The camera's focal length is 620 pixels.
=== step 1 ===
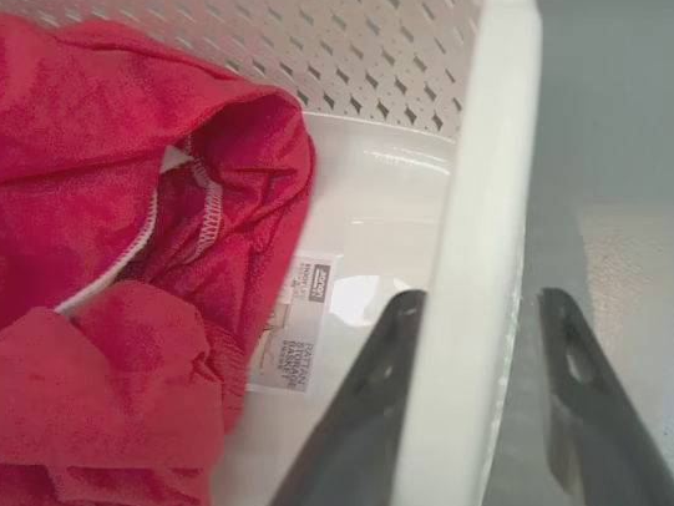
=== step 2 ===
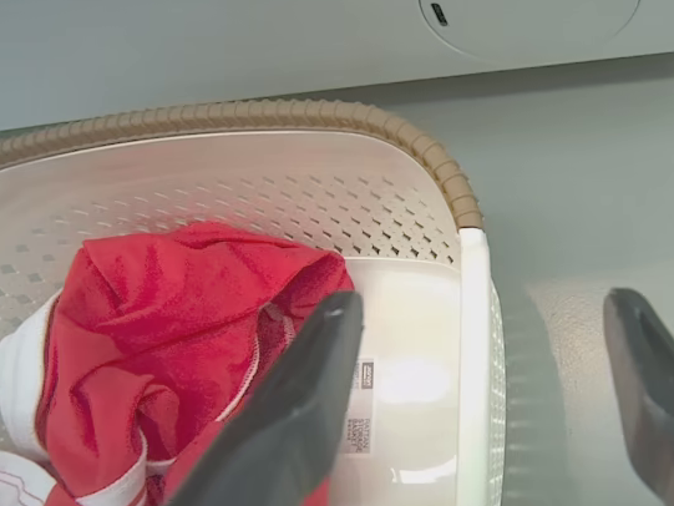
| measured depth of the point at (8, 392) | 34.3 cm. |
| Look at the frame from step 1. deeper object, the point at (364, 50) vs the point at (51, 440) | The point at (364, 50). |
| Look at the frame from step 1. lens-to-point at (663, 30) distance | 24.3 cm. |
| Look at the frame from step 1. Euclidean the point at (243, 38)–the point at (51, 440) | 15.2 cm. |
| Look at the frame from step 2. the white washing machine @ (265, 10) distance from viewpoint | 36.1 cm. |
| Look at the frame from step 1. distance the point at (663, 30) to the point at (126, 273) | 23.0 cm. |
